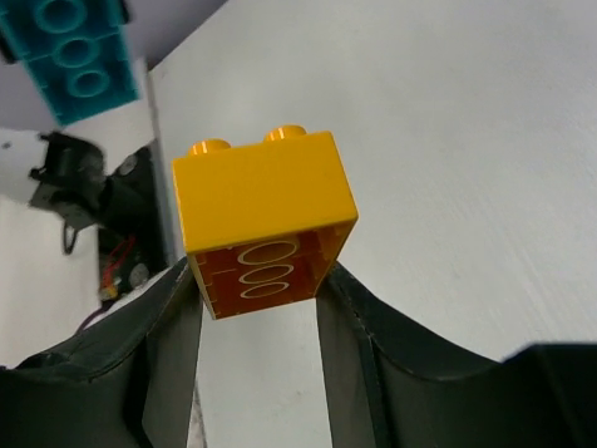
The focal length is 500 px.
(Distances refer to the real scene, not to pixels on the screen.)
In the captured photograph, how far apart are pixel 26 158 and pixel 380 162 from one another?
1.134ft

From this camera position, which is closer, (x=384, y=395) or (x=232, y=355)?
(x=384, y=395)

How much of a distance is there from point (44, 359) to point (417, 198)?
36.7 centimetres

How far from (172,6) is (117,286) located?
41.1cm

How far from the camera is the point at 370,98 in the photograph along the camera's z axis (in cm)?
47.3

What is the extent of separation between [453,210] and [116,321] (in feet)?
1.102

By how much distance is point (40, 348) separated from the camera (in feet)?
2.086

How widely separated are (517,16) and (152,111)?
47.2cm

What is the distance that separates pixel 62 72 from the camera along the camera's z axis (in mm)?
143

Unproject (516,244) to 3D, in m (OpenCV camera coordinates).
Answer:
(0.151, 0.014, 0.357)

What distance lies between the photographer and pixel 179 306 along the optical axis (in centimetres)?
10.8

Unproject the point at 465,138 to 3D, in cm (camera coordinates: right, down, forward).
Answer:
(13.4, -6.9, 40.5)

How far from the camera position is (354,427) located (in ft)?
0.279

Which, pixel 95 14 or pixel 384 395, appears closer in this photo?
pixel 384 395

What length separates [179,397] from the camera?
104mm

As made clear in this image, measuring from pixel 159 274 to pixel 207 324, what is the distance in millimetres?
98

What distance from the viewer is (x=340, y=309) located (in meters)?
0.103

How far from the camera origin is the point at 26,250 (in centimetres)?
75.4

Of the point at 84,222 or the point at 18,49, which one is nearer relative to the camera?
the point at 18,49

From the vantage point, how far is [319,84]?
517 mm

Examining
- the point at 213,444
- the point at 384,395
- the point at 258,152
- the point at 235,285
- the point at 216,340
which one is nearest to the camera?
the point at 384,395

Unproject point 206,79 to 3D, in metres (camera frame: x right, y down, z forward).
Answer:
(-0.122, -0.191, 0.638)

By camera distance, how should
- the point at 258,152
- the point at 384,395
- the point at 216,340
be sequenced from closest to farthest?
the point at 384,395, the point at 258,152, the point at 216,340
